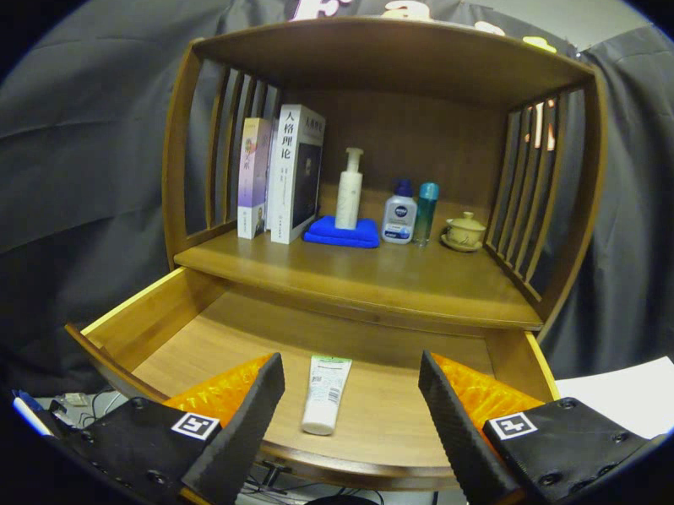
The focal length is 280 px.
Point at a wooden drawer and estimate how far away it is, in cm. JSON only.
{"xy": [199, 323], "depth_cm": 37.4}
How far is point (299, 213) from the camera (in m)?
0.490
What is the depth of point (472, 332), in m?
0.419
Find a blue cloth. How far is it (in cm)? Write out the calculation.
Position in the image: (323, 232)
Edges: (309, 229), (378, 234)
Size in pixels = √((378 − 309)² + (234 − 229)²) = 69 px
True size ≈ 12.4 cm
Depth = focal length × true size / size in pixels = 280 × 12.4 / 69 = 50.3 cm
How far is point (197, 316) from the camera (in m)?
0.390
